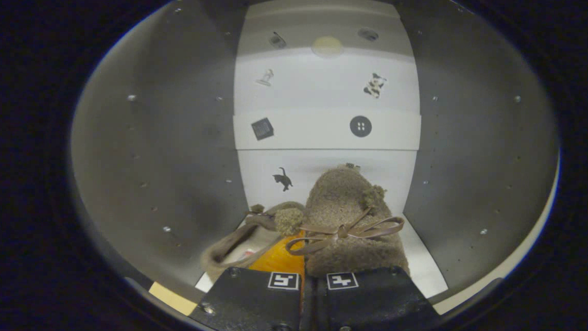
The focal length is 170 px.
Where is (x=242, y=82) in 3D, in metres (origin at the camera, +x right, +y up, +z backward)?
(-0.104, 0.181, -0.277)

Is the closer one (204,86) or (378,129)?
(204,86)

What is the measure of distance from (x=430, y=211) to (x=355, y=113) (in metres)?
0.235

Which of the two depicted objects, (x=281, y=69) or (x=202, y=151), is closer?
(x=202, y=151)

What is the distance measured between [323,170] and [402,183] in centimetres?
16.4

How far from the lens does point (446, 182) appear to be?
0.169 meters

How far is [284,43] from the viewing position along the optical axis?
0.791ft

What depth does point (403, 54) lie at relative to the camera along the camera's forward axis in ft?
0.665

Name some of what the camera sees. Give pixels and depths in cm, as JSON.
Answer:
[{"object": "pale round disc", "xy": [327, 46], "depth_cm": 23.2}, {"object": "small grey figure sticker", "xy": [266, 78], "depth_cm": 26.8}, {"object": "black cat-shaped sticker", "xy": [283, 180], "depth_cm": 32.1}, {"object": "black-and-white spotted sticker", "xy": [374, 85], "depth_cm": 23.9}, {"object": "round black button-shaped sticker", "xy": [360, 126], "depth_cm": 26.4}, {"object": "black square sticker", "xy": [262, 128], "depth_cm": 29.6}]

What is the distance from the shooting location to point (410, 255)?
18.4 cm

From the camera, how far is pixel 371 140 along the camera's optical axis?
10.53 inches

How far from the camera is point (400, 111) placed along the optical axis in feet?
0.792

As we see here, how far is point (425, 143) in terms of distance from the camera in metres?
0.229

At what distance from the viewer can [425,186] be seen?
0.748 feet

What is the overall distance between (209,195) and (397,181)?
33.3 cm

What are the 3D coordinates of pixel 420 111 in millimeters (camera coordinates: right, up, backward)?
(229, 117, -231)

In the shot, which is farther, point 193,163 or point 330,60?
point 330,60

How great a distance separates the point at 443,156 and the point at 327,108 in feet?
0.693
